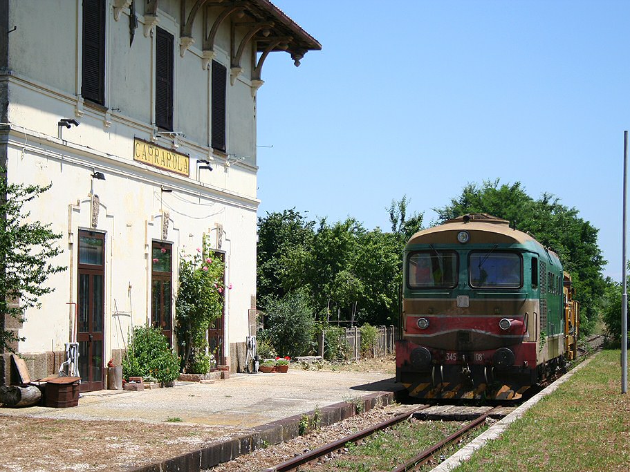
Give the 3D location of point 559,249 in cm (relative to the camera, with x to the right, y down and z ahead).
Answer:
(1648, 93, 5990)

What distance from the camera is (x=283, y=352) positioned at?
27.7 meters

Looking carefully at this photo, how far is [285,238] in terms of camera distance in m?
44.0

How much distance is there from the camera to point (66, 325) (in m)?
15.3

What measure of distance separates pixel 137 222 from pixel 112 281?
1542 millimetres

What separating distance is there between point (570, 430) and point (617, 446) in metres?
1.46

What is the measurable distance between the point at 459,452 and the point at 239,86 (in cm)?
1440

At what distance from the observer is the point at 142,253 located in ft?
59.1

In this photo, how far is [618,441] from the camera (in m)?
11.2

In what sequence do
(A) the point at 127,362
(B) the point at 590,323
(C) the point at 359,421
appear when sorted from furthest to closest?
(B) the point at 590,323 → (A) the point at 127,362 → (C) the point at 359,421

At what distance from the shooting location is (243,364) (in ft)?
74.1

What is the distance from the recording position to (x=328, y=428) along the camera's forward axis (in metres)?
13.5

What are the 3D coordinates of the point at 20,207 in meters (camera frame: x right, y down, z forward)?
(-4.15, -0.40, 12.53)

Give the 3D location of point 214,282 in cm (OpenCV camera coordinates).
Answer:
(-223, 103, 1976)

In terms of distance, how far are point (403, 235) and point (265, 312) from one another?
1861 centimetres

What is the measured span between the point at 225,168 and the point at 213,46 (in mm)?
2997

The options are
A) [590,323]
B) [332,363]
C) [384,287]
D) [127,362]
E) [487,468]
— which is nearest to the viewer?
[487,468]

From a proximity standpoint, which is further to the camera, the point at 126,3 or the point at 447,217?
the point at 447,217

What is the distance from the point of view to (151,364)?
57.6 ft

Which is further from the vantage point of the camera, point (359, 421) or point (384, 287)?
point (384, 287)

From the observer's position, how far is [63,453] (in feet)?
31.2

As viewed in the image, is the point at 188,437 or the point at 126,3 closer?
the point at 188,437

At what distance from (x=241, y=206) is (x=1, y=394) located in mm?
10378
